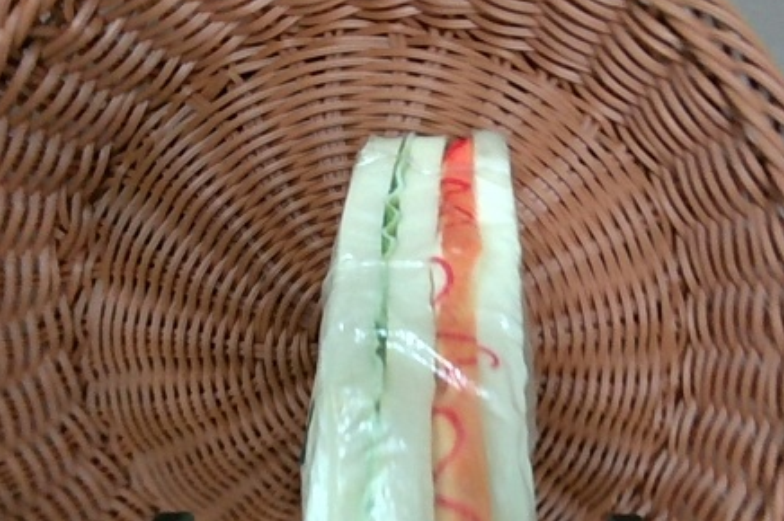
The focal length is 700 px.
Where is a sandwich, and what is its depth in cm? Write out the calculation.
Pixel: (419, 410)
Edge pixels: (309, 420), (530, 411)
Apparent size = √((530 - 309)² + (420 - 411)²) = 221 px
Real size ≈ 5.2 cm
Depth = focal length × real size / apparent size = 700 × 5.2 / 221 = 16.5 cm
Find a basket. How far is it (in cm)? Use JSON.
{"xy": [112, 223], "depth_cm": 24.6}
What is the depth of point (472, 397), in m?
0.162
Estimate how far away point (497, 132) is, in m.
0.232
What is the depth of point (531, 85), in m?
0.231
